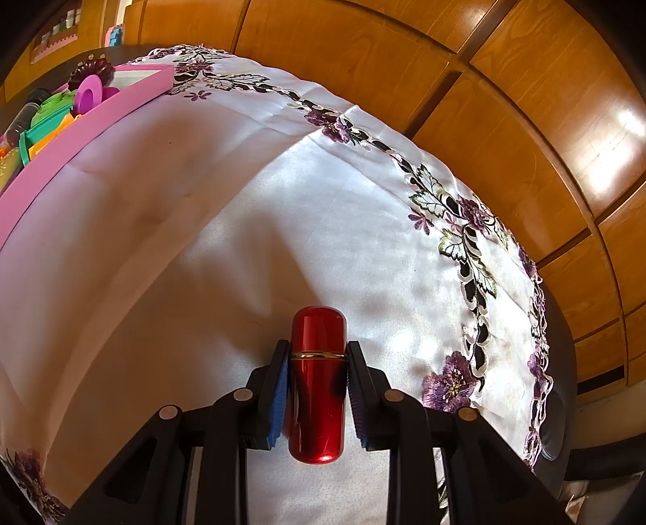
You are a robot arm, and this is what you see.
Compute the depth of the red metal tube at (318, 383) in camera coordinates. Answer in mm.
96 millimetres
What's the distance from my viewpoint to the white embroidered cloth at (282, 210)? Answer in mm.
158 millimetres
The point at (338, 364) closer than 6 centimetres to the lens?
no
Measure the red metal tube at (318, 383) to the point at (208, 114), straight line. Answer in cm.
23.6 centimetres
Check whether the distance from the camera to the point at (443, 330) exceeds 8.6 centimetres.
yes
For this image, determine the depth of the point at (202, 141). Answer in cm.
15.8 centimetres
